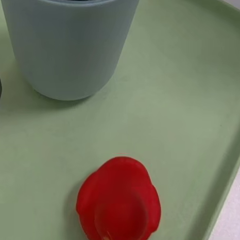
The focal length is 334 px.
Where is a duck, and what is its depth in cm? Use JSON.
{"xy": [119, 206], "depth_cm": 15.5}
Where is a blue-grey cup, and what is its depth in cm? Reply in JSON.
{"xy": [68, 10], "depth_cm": 13.1}
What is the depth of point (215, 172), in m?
0.21
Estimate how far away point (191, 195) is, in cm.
20.4
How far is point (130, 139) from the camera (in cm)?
21.6
